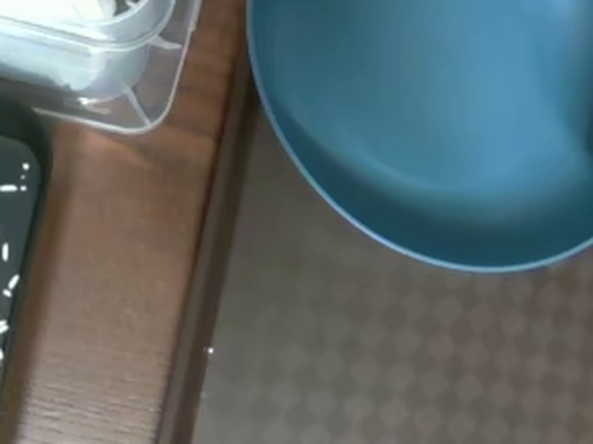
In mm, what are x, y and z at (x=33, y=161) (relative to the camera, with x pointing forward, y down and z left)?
(285, -26, 114)

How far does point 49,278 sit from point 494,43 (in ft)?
0.794

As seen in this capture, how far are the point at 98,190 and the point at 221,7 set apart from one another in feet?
0.337

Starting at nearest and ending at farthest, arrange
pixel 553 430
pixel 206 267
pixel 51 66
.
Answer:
1. pixel 51 66
2. pixel 206 267
3. pixel 553 430

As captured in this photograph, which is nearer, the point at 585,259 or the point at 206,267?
the point at 206,267

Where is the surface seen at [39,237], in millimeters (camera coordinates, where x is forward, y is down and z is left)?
(285, 7, 112)

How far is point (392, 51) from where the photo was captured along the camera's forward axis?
327mm

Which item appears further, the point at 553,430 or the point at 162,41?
the point at 553,430

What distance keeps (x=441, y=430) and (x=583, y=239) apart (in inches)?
4.36

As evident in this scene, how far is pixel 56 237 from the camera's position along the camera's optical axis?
0.286 m

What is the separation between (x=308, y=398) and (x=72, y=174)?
146mm

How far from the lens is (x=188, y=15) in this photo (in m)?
0.305

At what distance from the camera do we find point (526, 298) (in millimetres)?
332

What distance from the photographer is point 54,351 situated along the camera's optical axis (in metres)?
0.281

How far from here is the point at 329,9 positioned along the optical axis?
0.320 meters

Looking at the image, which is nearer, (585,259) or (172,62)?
(172,62)

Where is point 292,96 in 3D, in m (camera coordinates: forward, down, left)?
(0.301, -0.056, 0.002)

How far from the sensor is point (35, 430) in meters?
0.275

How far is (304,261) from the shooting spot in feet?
1.012

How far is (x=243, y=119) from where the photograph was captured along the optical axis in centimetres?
30.9

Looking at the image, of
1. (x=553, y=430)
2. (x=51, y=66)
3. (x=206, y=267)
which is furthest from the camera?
(x=553, y=430)

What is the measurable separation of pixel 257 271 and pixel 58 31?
0.140m

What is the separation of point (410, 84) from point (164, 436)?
0.662 feet
